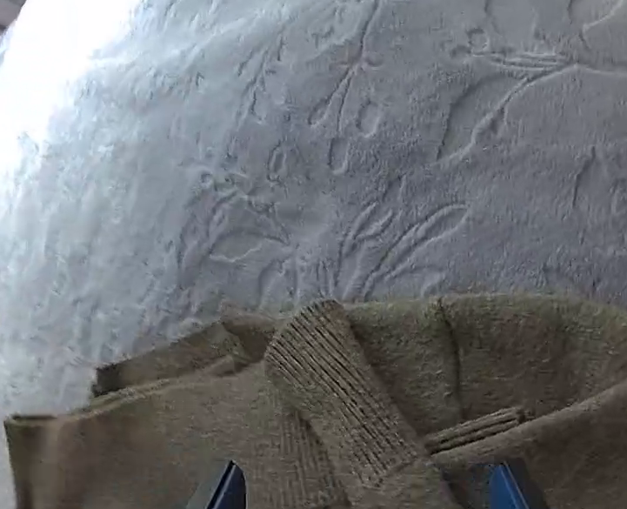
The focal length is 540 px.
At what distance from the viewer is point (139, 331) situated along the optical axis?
1.097ft

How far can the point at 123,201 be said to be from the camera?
1.284 feet

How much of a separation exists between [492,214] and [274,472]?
135 mm

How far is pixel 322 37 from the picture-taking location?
282 millimetres

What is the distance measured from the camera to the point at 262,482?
206mm

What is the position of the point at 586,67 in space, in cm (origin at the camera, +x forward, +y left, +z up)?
(18.3, -10.5, 7.8)

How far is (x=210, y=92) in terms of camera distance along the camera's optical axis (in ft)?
1.13

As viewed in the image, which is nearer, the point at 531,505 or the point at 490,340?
the point at 531,505

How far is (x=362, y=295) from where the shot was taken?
0.23 meters

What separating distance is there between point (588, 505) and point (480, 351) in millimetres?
65

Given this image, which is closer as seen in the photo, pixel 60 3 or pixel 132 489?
pixel 132 489

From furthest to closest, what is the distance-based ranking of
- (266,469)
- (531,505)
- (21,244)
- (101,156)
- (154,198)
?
(21,244)
(101,156)
(154,198)
(266,469)
(531,505)

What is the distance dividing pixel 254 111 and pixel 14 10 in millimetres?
1819

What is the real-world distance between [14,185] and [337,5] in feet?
1.80

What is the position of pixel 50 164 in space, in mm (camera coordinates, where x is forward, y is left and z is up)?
(552, 300, 111)

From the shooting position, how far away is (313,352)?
0.20 meters

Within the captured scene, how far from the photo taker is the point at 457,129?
21.5 cm

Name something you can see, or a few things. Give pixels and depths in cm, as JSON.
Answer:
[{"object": "ribbed sleeve", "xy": [341, 405], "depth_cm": 18.3}]
